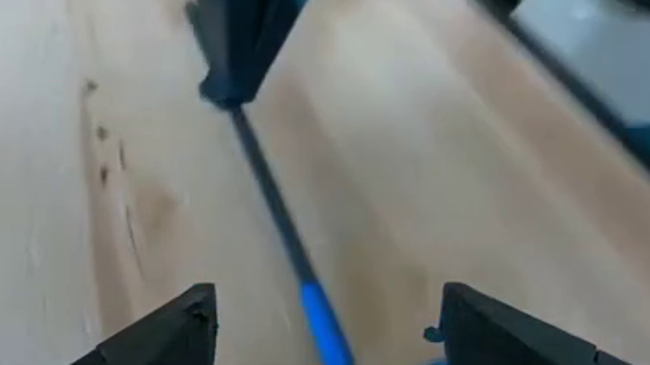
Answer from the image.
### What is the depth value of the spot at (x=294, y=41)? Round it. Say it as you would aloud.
Twenty-six centimetres

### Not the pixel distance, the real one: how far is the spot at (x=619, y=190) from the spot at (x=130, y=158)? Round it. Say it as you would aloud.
Twenty-one centimetres

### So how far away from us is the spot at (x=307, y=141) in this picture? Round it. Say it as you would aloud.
Twenty-one centimetres

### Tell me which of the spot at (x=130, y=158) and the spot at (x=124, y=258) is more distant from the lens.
The spot at (x=130, y=158)

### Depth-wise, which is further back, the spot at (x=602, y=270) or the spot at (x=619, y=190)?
The spot at (x=619, y=190)

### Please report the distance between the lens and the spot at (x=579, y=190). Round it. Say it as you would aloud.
Twenty-four centimetres

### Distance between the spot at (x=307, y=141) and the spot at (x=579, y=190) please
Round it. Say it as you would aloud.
Twelve centimetres

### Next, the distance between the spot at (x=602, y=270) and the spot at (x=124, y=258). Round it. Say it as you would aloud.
Seventeen centimetres

